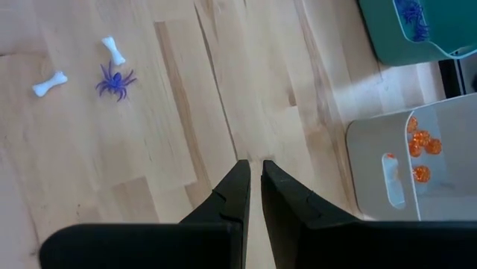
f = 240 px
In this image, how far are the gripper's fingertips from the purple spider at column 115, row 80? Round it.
About 17 centimetres straight-line.
